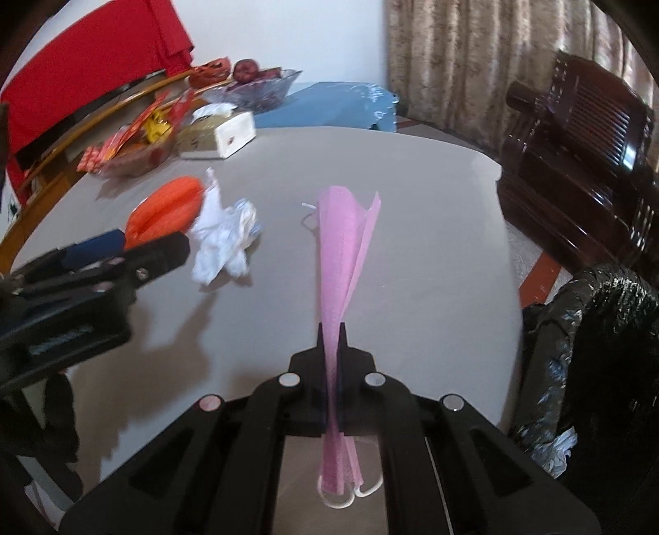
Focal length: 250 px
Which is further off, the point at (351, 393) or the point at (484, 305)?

The point at (484, 305).

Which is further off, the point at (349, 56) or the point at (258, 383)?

The point at (349, 56).

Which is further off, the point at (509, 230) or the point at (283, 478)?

The point at (509, 230).

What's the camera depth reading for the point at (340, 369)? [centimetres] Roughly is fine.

9 centimetres.

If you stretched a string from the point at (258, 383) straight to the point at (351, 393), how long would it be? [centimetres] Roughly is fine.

8 centimetres.

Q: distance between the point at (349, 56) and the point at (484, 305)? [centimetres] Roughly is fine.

232 centimetres.

